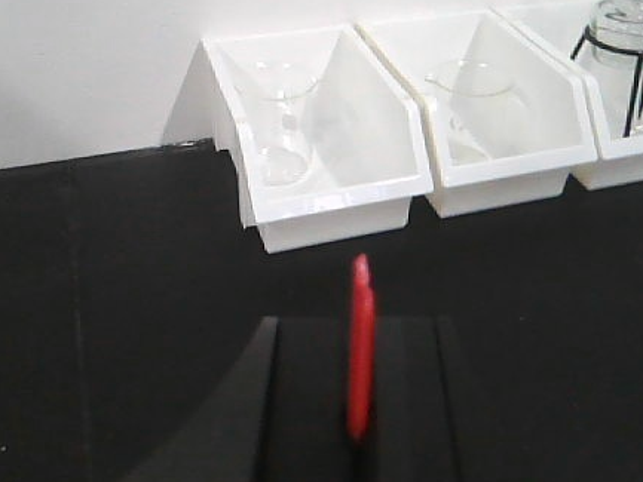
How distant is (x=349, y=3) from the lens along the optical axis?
73.5 cm

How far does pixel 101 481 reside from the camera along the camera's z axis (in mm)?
465

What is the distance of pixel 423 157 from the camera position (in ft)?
1.980

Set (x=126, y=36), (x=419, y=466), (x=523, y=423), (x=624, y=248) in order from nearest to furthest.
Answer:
(x=419, y=466)
(x=523, y=423)
(x=624, y=248)
(x=126, y=36)

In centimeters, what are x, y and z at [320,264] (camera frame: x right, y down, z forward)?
(-0.1, 2.0, 61.5)

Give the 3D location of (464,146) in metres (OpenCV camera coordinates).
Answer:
(0.140, -0.093, 0.708)

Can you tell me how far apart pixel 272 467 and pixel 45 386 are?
474mm

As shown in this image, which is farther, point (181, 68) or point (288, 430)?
point (181, 68)

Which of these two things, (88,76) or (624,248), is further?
(88,76)

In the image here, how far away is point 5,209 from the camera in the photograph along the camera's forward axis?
67.8cm

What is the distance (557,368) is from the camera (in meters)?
0.528

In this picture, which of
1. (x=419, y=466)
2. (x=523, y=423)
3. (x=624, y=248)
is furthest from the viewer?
(x=624, y=248)

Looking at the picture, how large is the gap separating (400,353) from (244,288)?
496 millimetres

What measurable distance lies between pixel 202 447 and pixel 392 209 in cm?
55.1

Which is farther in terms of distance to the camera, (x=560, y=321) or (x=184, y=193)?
(x=184, y=193)

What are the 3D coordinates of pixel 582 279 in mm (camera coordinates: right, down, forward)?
(216, 32, 601)

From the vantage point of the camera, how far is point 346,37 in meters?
0.726

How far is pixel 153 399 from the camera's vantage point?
1.674 feet

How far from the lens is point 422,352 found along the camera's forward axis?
106 mm

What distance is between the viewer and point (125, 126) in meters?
0.744

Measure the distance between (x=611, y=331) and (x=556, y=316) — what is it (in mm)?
41

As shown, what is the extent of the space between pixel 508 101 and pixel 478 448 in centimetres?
67.7

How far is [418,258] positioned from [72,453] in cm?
29.9
